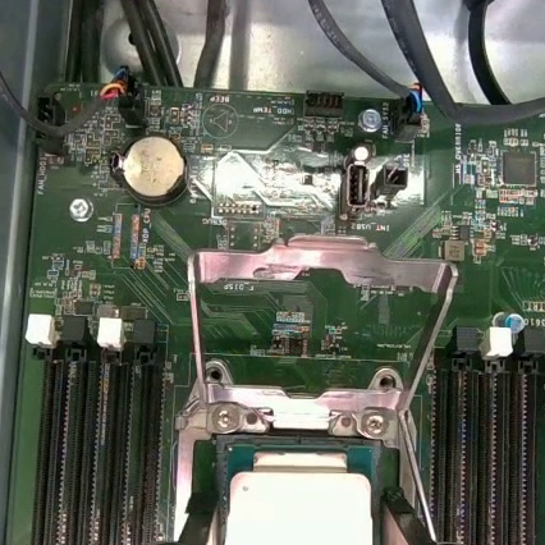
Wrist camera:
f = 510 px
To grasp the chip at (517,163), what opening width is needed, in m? 0.011 metres.
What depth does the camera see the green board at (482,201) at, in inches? 6.7 inches.
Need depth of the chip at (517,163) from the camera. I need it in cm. 17.2 centimetres.
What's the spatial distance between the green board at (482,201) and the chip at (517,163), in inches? 0.7 inches.
